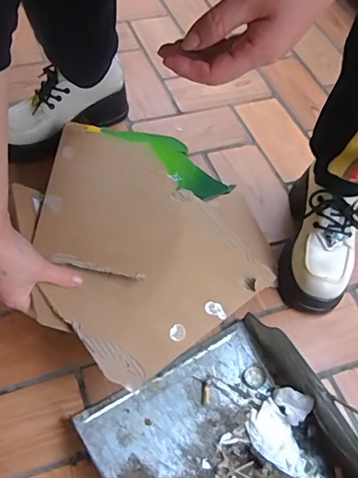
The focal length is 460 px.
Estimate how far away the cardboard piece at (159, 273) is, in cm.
61.3
